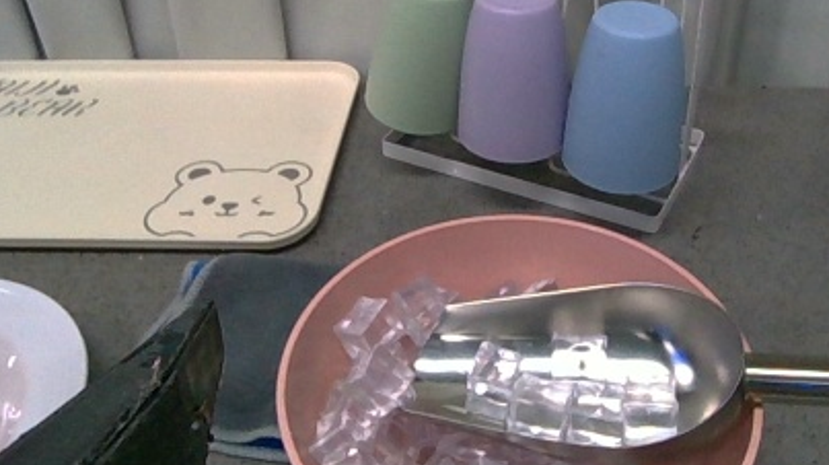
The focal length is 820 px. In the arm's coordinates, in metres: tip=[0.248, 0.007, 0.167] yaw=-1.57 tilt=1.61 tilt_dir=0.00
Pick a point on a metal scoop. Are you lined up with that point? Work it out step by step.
Metal scoop: pixel (577, 354)
Where the gripper would land, going straight down: below the image
Offset right in the image: about 0.031 m
Offset up in the image: about 0.196 m
Image right, in the arm's axes = (cos(yaw), sin(yaw)) = (cos(-1.57), sin(-1.57)) = (0.001, -1.000)
Image up, in the arm's axes = (-sin(yaw), cos(yaw)) = (1.000, 0.001)
Move = offset right * image right + offset up * image up = 0.031 * (0.001, -1.000) + 0.196 * (1.000, 0.001) = (0.196, -0.031) m
Goal = tip + move = (0.248, 0.007) + (0.196, -0.031) = (0.444, -0.024) m
Length of the move = sqrt(0.196^2 + (-0.031)^2) = 0.198 m
Lined up (within 0.02 m)? 0.198 >= 0.02, so no
